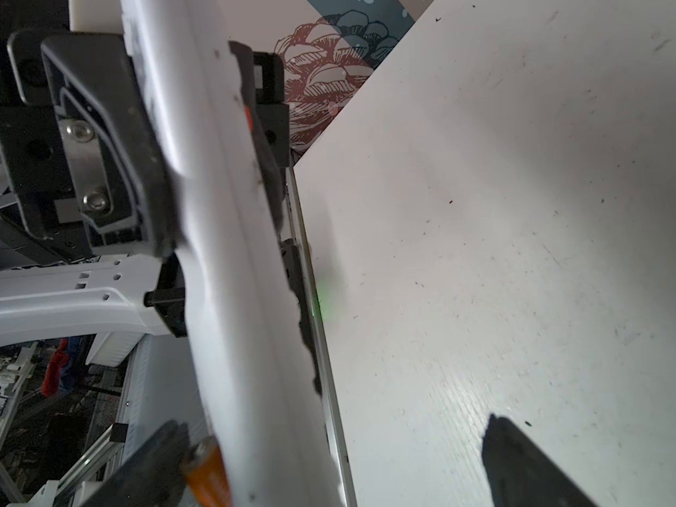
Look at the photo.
the orange-copper battery depth value: 8.0 centimetres.
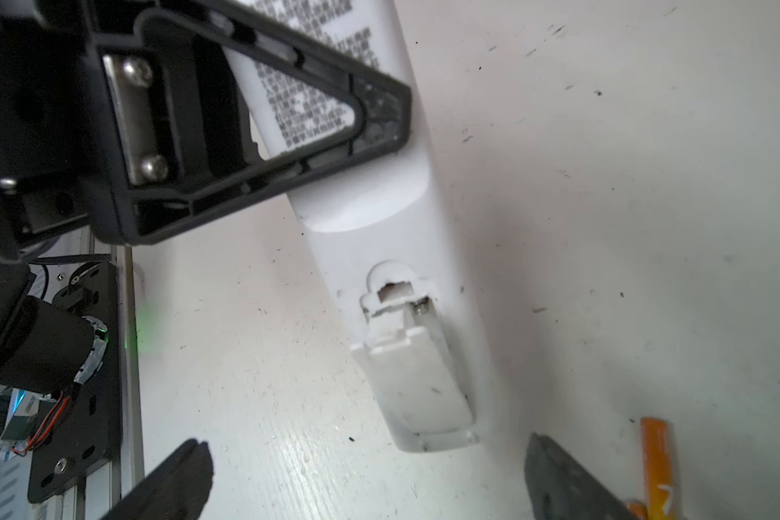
the small orange scrap near [657, 444] depth value: 16.3 centimetres.
